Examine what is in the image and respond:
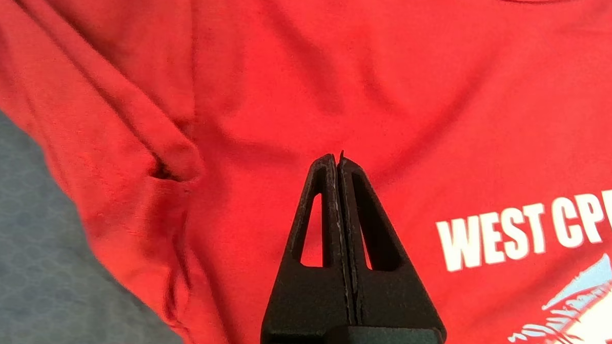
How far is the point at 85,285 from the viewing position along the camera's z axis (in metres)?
0.136

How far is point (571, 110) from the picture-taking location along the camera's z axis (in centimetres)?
17.6

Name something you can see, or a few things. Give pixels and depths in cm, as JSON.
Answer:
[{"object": "sleeve", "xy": [106, 116], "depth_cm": 13.5}]

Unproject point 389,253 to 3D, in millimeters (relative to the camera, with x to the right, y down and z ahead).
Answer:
(23, 22, 90)

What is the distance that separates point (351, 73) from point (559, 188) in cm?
12.8

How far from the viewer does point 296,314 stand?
0.070 meters

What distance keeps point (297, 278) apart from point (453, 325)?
0.409ft

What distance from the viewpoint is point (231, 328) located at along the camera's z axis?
5.44 inches

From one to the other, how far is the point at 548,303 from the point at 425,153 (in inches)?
4.16

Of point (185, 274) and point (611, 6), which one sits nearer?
point (185, 274)

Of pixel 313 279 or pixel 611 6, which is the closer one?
pixel 313 279

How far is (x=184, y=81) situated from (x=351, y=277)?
0.355ft

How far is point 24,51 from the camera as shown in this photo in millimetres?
129

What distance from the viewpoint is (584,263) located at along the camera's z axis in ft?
0.571

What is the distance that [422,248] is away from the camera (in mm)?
158

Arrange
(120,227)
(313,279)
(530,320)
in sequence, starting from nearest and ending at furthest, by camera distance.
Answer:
(313,279)
(120,227)
(530,320)

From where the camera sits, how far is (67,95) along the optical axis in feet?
0.428

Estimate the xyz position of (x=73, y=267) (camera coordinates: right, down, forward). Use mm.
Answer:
(-96, 40, 135)
